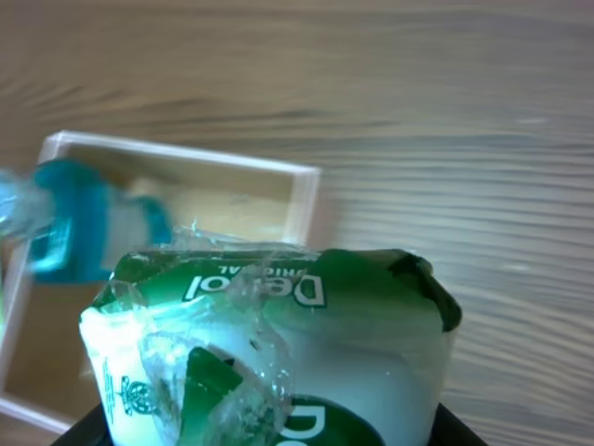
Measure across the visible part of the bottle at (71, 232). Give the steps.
Physical size ≈ 7.8 cm
Endpoints: (58, 159), (80, 282)
Apparent size = √((80 - 58)² + (282 - 159)²) = 125 px
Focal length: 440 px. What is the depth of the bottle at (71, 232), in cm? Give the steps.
Distance = focal length × physical size / apparent size = 440 × 7.8 / 125 = 27.5 cm
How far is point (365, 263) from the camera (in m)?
0.07
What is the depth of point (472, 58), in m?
0.34
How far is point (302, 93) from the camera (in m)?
0.37
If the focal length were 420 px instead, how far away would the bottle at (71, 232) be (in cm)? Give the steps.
Distance = focal length × physical size / apparent size = 420 × 7.8 / 125 = 26.2 cm
